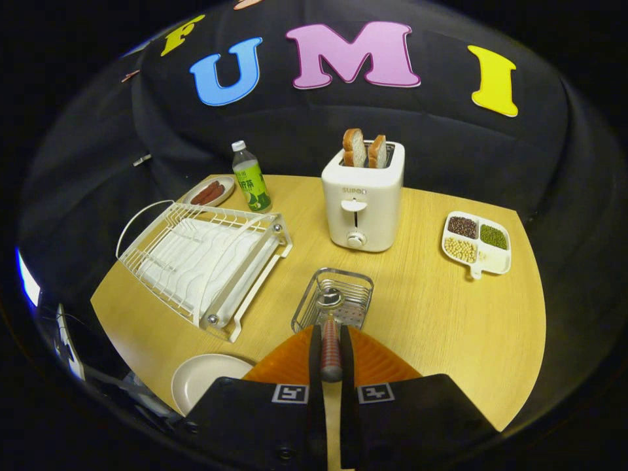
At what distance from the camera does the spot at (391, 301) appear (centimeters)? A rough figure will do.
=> Approximately 29 centimeters
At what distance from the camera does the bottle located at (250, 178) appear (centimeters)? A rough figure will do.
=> Approximately 44 centimeters
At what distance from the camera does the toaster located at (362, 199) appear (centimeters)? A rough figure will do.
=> Approximately 29 centimeters
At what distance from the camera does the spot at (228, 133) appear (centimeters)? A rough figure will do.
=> Approximately 65 centimeters
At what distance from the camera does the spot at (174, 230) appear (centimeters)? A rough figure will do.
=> Approximately 52 centimeters
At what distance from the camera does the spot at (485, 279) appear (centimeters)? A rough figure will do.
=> Approximately 27 centimeters
